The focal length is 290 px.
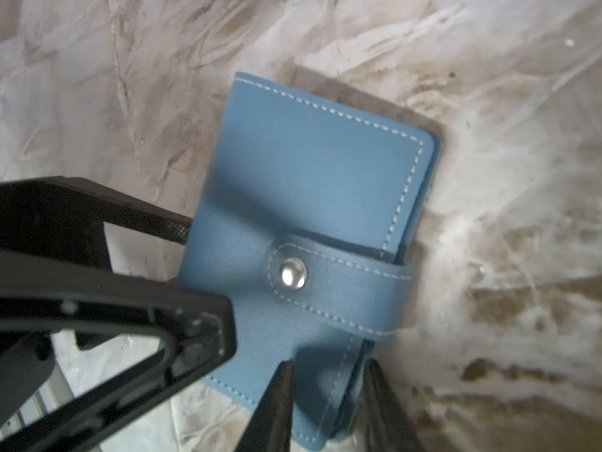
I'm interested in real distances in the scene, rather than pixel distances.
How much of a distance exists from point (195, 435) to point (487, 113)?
6.76 inches

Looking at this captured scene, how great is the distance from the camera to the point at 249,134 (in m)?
0.10

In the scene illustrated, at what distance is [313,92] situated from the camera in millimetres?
119

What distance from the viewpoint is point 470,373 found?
0.271 ft

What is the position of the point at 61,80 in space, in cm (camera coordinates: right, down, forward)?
(-20.0, -11.6, 26.0)

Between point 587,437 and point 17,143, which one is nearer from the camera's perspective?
point 587,437

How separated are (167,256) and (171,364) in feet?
0.33

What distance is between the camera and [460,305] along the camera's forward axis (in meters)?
0.09

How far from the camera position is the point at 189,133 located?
0.16m

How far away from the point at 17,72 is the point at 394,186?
422 millimetres

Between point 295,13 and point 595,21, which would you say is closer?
point 595,21

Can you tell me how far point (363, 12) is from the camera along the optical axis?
109 millimetres

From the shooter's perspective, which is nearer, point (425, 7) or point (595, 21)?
point (595, 21)

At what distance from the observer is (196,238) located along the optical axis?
111 mm

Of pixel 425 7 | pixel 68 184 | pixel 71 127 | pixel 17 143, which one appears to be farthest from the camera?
pixel 17 143

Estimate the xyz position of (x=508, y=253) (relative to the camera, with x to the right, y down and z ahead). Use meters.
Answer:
(0.060, 0.007, 0.079)

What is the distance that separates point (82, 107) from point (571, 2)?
0.29 meters

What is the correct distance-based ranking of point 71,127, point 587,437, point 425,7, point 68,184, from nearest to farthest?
point 587,437 < point 425,7 < point 68,184 < point 71,127

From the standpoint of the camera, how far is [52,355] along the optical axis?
4.80 inches

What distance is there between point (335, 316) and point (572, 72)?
93mm

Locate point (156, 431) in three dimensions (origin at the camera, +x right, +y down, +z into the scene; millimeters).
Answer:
(-71, 96, 158)

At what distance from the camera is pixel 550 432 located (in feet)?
0.24

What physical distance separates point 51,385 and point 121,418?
0.690 ft
